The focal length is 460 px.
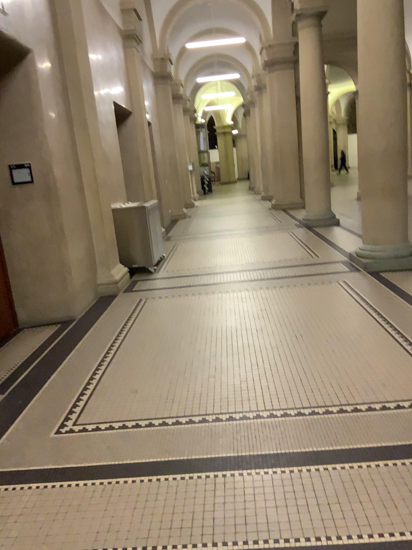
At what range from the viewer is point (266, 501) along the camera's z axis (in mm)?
2006

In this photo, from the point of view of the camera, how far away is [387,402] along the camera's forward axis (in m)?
2.63

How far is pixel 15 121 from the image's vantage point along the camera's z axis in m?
4.53

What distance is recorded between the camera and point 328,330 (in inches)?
149

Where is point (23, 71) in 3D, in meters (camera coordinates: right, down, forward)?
(-1.76, -1.97, 4.45)

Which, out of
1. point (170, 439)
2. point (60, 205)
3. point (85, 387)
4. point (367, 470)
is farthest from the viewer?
point (60, 205)

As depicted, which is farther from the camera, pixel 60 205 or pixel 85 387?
pixel 60 205

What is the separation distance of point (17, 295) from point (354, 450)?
3.80 m

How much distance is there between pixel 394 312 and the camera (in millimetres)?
3984

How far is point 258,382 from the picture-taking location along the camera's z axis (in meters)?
3.02

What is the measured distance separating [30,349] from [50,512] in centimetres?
222

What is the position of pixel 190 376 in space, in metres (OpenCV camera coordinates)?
(-0.11, 0.70, 3.22)

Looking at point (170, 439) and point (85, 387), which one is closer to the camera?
point (170, 439)

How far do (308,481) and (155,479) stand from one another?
2.34 ft

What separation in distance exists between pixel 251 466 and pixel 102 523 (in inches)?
28.2

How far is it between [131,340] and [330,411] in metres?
1.94

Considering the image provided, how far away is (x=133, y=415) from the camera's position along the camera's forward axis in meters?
2.79

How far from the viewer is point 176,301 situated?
4962 millimetres

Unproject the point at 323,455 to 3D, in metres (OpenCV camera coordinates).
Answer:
(0.57, 0.87, 2.26)

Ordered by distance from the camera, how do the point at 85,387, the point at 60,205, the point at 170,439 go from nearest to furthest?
the point at 170,439 < the point at 85,387 < the point at 60,205

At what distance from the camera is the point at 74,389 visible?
127 inches

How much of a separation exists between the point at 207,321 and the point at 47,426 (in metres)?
1.84
